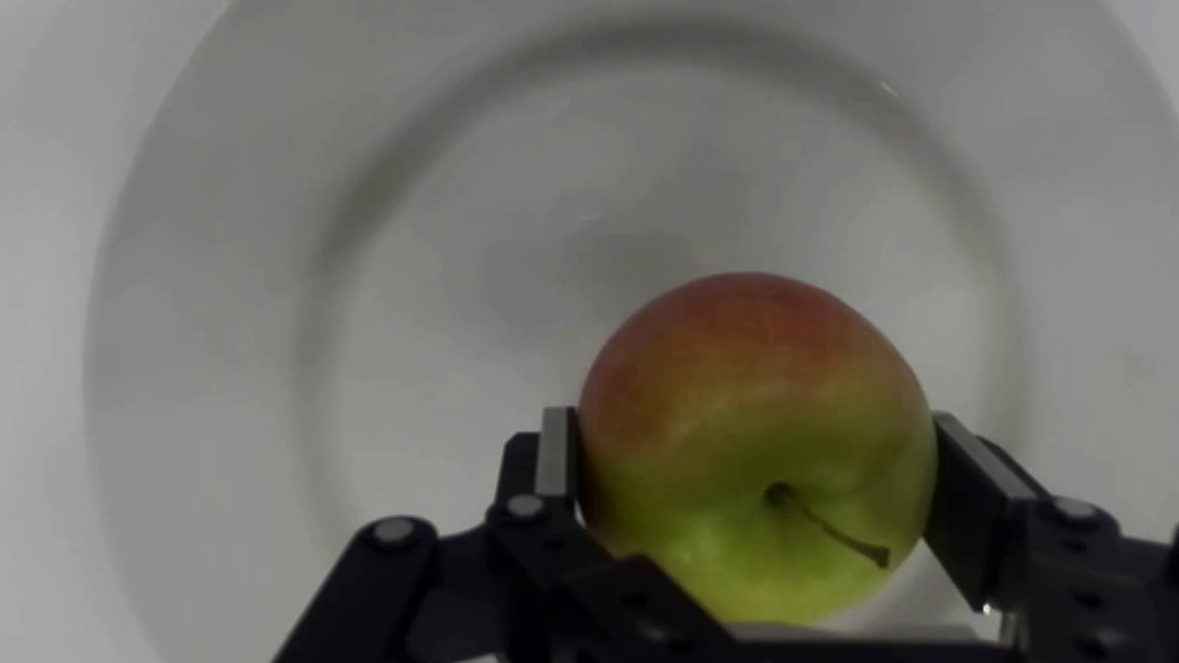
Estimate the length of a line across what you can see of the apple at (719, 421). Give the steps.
Real size ≈ 6.7 cm
Edge pixels: (602, 348), (914, 545)
Apparent size = sqrt((914 - 602)^2 + (545 - 348)^2) = 369 px
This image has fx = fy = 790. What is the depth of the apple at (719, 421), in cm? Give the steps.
Depth = focal length * real size / apparent size = 790 * 6.7 / 369 = 14.3 cm
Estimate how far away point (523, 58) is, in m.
0.174
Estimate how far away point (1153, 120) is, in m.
0.172
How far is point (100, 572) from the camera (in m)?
0.198
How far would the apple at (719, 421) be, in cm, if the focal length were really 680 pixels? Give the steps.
Depth = focal length * real size / apparent size = 680 * 6.7 / 369 = 12.3 cm
